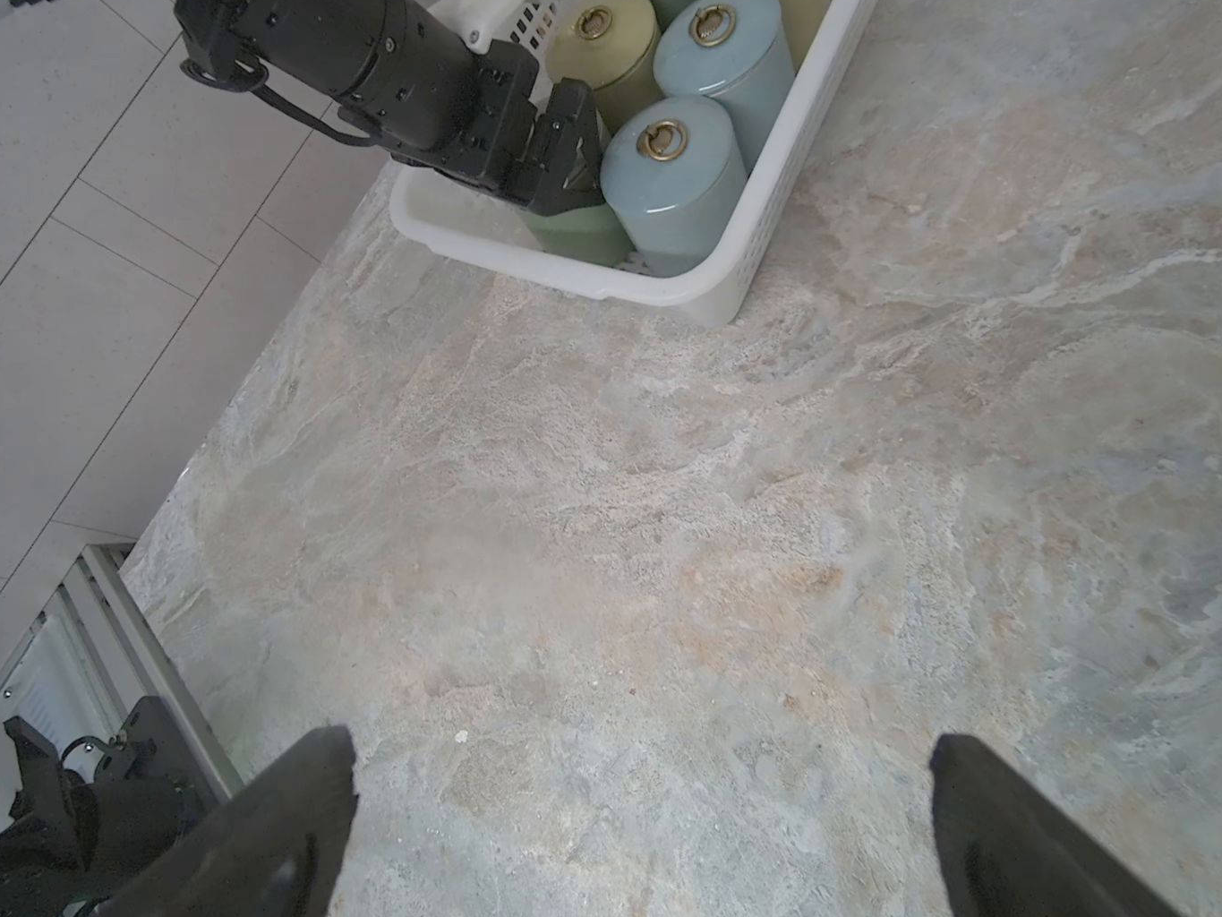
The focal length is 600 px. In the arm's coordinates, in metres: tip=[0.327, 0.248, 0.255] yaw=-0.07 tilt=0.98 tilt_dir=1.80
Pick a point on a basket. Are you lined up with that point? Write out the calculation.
Basket: pixel (474, 241)
Going straight down, the gripper lands at: (838, 735)
Gap right in the picture ≈ -0.172 m
Gap up in the picture ≈ 0.253 m
Picture right, in the arm's axes = (cos(yaw), sin(yaw)) = (cos(-0.07), sin(-0.07)) = (0.998, -0.070)
Picture up, in the arm's axes = (-sin(yaw), cos(yaw)) = (0.070, 0.998)
Move = gap right · picture right + gap up · picture up = -0.172 · (0.998, -0.070) + 0.253 · (0.070, 0.998) = (-0.154, 0.265) m
New position = tip + move = (0.327, 0.248) + (-0.154, 0.265) = (0.173, 0.513) m
Distance to move = √((-0.154)² + 0.265²) = 0.306 m
Lined up (within 0.02 m)? 0.306 ≥ 0.02, so no
